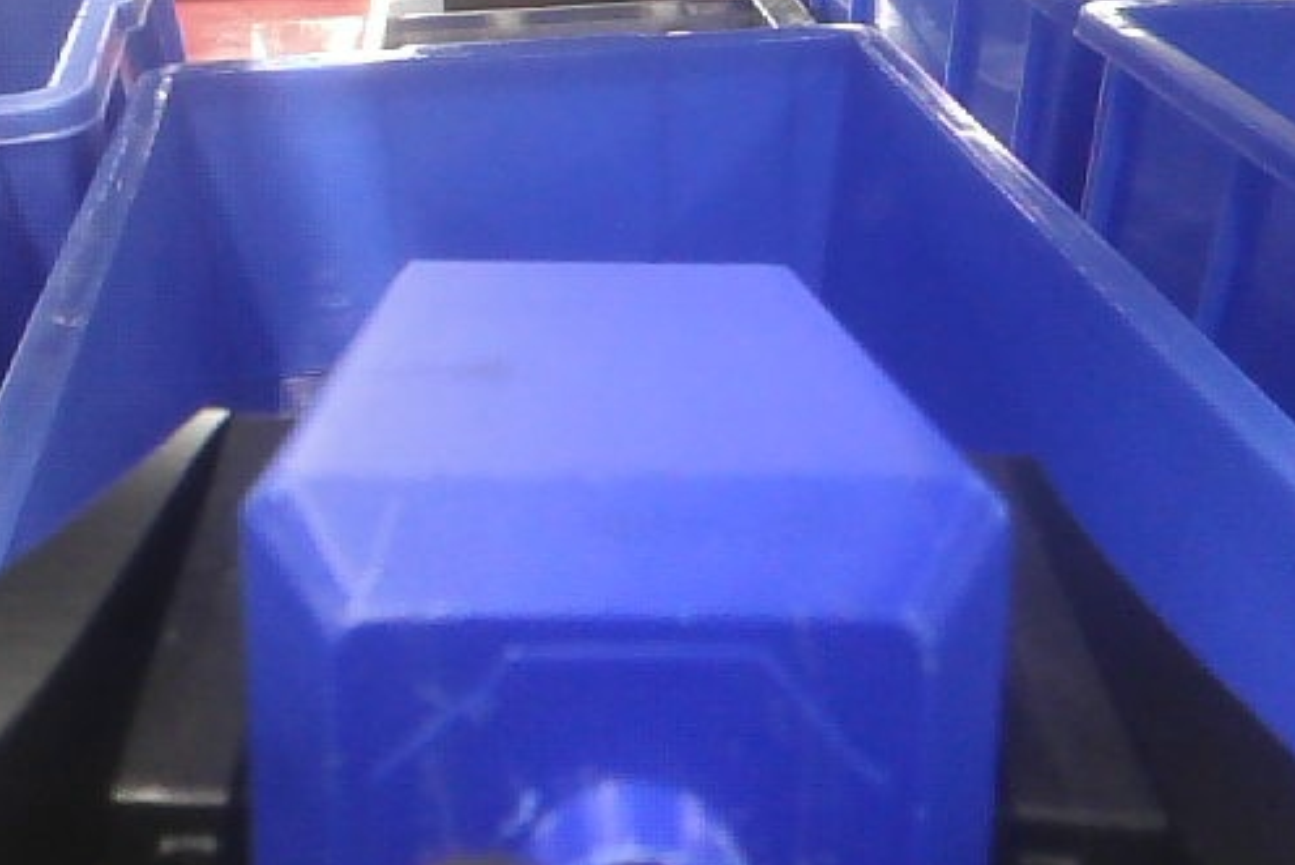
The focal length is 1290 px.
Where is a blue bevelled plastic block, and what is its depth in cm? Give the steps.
Location: (627, 589)
Edges: (249, 597), (1006, 597)
Span in pixels = 1006 - 249 = 757 px
Real span ~ 4.3 cm
Distance = focal length * real span / span in pixels = 1290 * 4.3 / 757 = 7.3 cm
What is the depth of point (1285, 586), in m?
0.342
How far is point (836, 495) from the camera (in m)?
0.076
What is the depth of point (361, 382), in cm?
8.9
